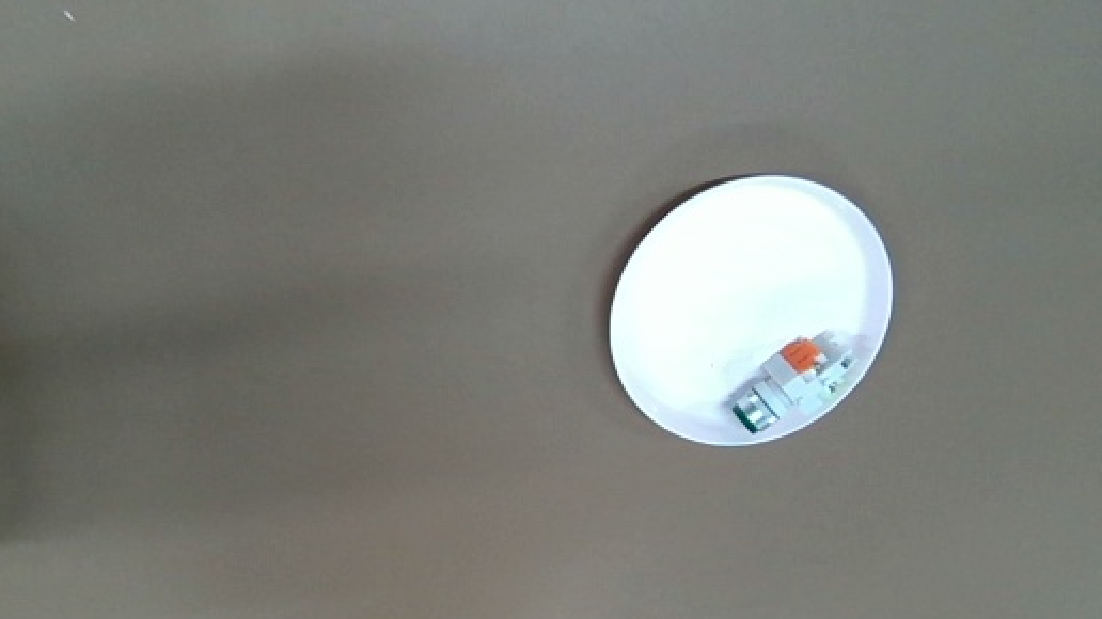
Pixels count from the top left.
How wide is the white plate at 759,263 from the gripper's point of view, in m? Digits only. 0.185
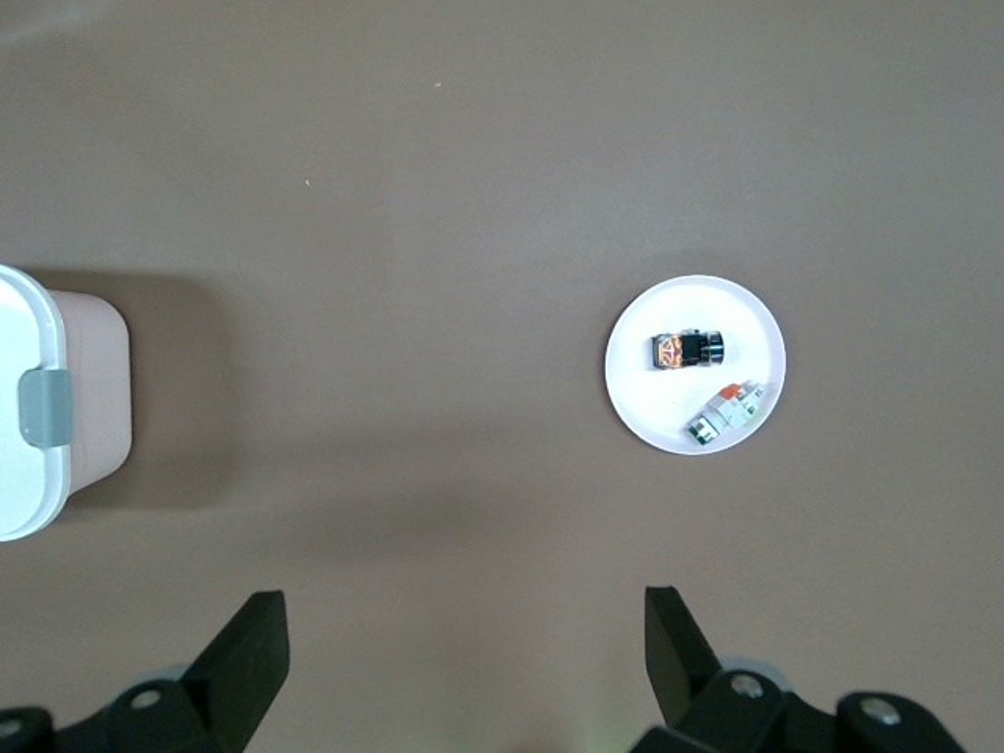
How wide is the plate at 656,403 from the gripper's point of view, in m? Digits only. 0.184
